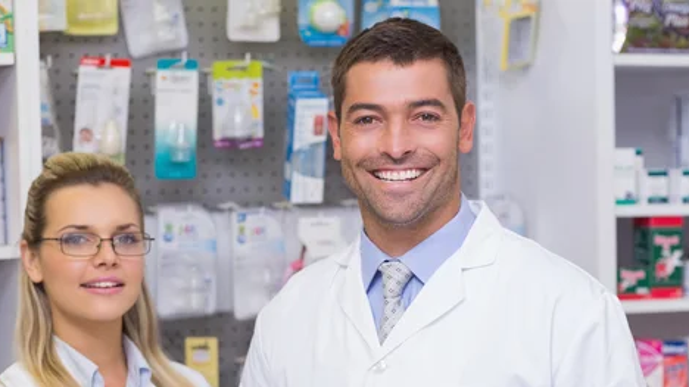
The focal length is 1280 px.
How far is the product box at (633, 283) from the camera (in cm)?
352.3
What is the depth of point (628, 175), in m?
3.46
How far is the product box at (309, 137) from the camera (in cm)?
348.0
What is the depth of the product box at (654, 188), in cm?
350.6
